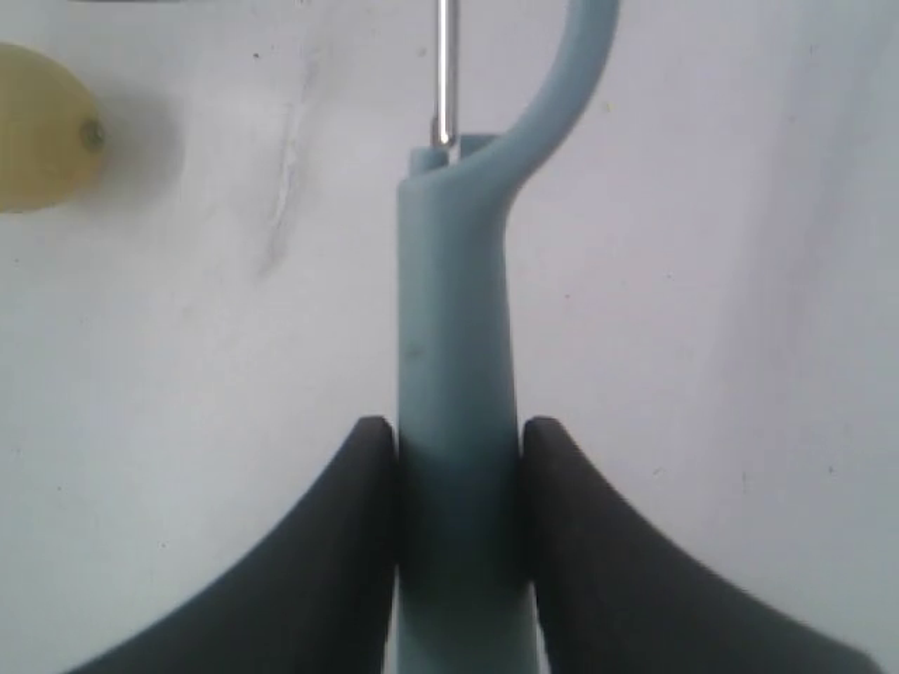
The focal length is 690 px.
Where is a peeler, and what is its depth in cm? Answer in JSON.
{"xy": [454, 323], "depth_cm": 10.9}
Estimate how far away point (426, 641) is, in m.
0.102
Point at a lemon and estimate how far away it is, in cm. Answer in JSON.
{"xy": [42, 125], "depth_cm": 22.3}
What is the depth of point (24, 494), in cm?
28.3
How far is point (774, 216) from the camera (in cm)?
22.2
